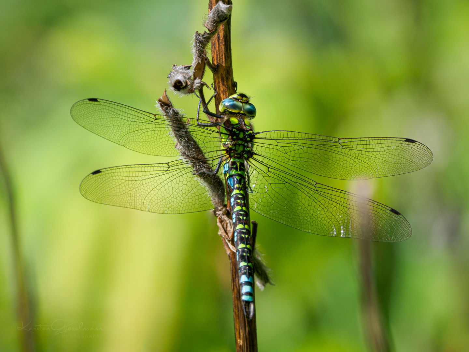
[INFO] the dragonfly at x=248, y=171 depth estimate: 0.10 meters
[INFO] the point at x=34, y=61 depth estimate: 0.13 meters
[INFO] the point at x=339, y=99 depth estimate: 0.12 meters
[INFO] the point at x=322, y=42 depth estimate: 0.13 meters
